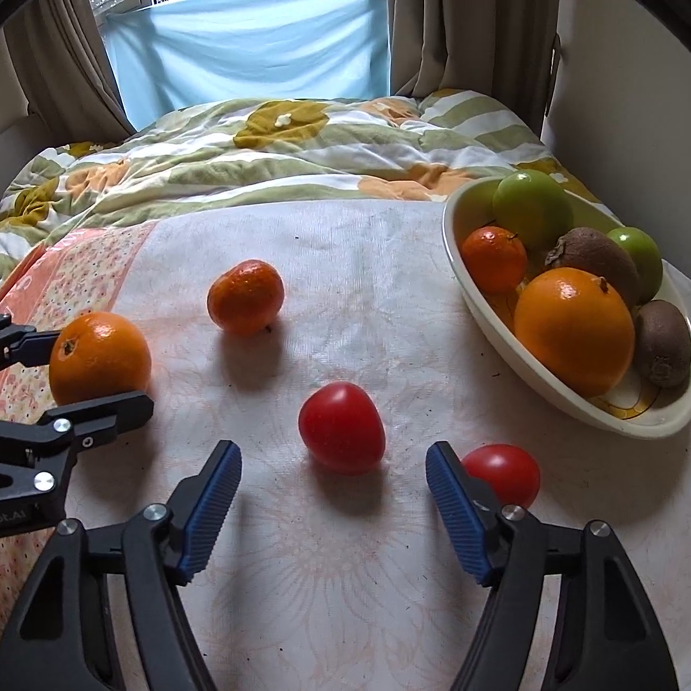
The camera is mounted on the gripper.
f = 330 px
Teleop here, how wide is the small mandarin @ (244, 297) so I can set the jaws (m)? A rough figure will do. 0.04m
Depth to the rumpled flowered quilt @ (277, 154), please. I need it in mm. 592mm
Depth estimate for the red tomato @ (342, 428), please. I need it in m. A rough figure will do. 0.11m
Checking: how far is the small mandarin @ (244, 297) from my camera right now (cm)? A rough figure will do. 14cm
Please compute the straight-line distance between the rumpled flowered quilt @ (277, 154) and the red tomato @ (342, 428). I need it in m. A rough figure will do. 0.68m
